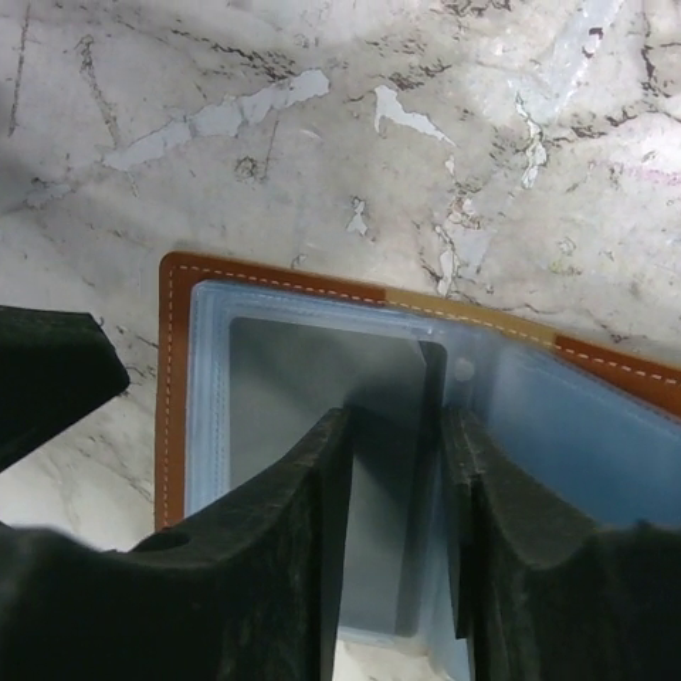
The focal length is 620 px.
(1) Does the hand's line of travel pass the grey-blue credit card at (290, 383) at a distance of 10 millimeters or less?
A) No B) Yes
Solution: A
(2) How far in the gripper's pointing direction does the grey-blue credit card at (290, 383) lie beyond the fingertips? (in millimetres) No need to be exact.
Solution: 8 millimeters
